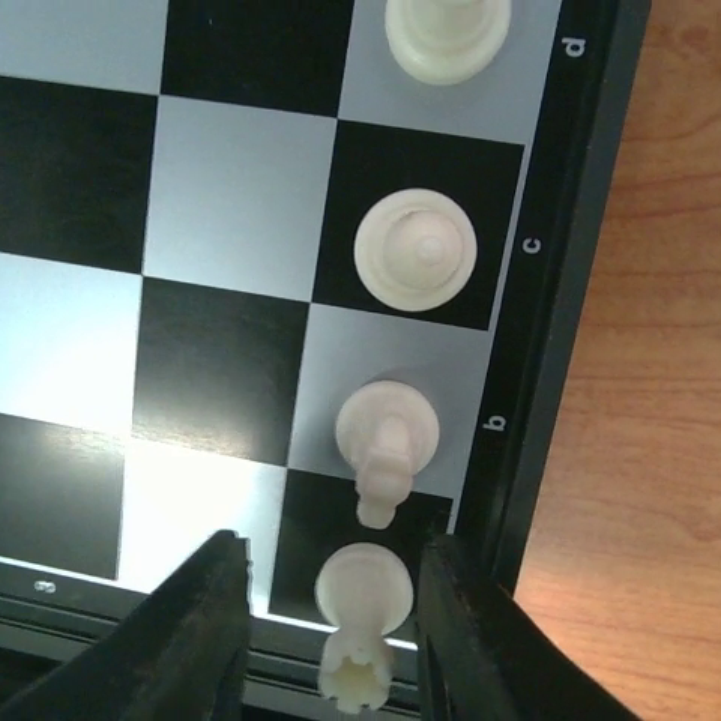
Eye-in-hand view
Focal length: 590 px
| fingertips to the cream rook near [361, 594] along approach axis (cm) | 0.7 |
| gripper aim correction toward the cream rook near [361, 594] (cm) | 0.4 to the right, 1.3 down |
